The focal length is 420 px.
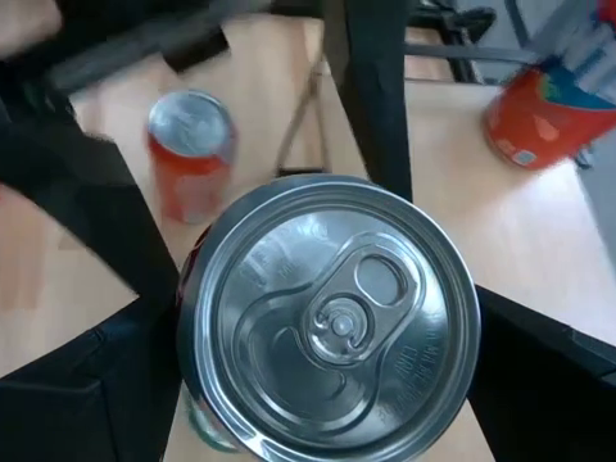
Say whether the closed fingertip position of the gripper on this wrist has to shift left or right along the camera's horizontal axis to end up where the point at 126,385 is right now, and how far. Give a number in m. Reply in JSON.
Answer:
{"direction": "left", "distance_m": 0.035}

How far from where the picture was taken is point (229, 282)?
75 mm

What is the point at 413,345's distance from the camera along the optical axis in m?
0.080

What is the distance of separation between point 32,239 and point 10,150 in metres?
0.294

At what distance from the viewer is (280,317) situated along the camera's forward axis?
0.076m

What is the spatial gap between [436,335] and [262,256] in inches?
1.44

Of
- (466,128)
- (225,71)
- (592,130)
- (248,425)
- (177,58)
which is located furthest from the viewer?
(225,71)

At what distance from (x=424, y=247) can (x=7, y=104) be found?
0.106 metres

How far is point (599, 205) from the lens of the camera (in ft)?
5.516

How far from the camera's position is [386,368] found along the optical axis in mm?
78

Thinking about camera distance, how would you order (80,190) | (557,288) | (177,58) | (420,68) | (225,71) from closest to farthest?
(80,190) < (177,58) < (557,288) < (225,71) < (420,68)

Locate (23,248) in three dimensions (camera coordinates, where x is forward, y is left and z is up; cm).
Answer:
(33.9, 24.1, -1.5)

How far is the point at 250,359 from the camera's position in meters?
0.075

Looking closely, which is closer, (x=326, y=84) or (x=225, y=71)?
(x=326, y=84)

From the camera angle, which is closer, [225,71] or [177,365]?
[177,365]

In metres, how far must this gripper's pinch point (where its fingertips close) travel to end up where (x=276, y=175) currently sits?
0.323

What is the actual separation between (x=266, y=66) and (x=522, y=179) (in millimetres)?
299

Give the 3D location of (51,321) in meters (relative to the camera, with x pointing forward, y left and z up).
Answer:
(0.327, 0.207, -0.073)

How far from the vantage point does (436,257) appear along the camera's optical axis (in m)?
0.082

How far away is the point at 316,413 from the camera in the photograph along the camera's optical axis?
7.5cm

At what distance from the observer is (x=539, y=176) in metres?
0.313

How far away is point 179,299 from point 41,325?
0.309 metres

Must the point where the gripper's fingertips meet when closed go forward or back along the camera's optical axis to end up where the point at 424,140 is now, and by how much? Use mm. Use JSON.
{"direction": "forward", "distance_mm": 188}

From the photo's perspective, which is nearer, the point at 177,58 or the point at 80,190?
the point at 80,190

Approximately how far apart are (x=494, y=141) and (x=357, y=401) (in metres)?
0.270

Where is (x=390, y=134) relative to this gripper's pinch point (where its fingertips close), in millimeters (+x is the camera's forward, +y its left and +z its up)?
(4, -17, 44)

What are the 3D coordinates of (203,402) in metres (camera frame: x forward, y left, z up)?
(0.075, 0.019, -0.031)
